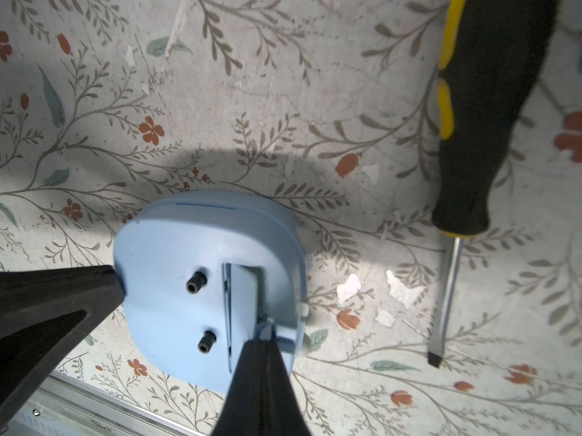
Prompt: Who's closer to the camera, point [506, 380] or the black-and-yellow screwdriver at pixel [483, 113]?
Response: The black-and-yellow screwdriver at pixel [483, 113].

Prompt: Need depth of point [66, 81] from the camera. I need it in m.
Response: 0.125 m.

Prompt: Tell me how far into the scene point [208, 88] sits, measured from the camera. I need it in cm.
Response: 11.5 cm.

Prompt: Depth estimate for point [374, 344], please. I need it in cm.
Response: 14.8 cm.

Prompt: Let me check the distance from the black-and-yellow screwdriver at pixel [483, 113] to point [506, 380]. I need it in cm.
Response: 13.3 cm.

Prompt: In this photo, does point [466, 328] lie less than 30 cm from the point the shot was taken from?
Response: Yes.

